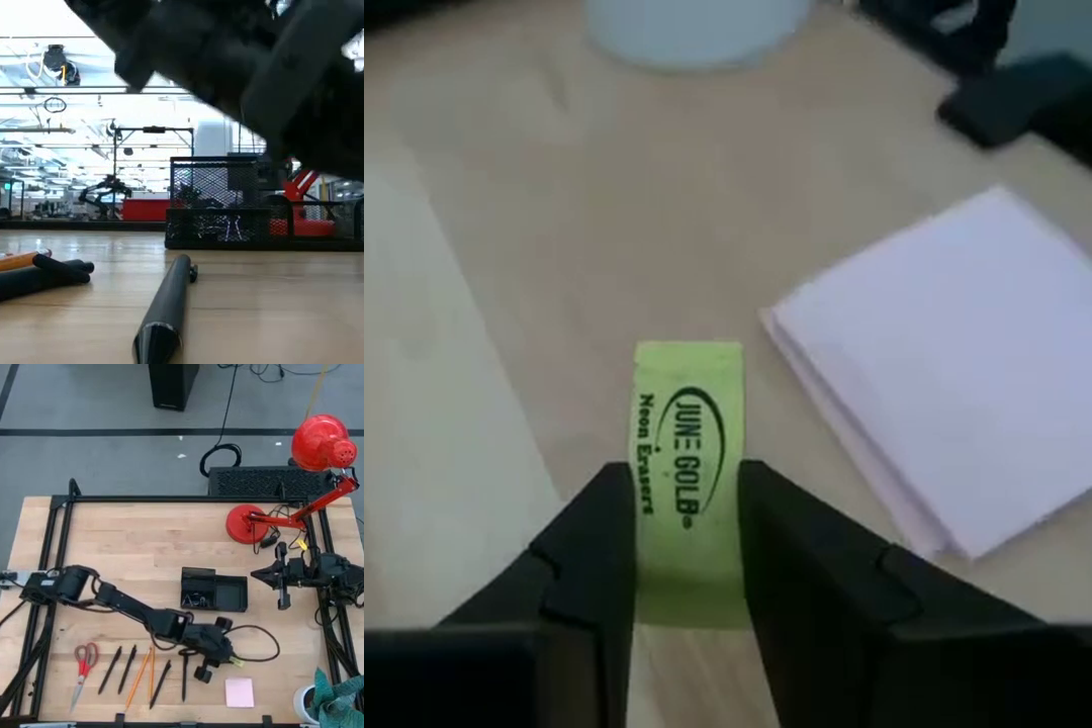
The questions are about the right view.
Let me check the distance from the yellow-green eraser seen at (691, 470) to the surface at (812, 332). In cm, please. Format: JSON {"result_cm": 8.3}
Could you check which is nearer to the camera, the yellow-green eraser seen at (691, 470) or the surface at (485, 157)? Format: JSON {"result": "yellow-green eraser seen at (691, 470)"}
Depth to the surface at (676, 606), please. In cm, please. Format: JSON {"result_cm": 9.4}
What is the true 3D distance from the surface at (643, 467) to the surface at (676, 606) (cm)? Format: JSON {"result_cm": 2.0}
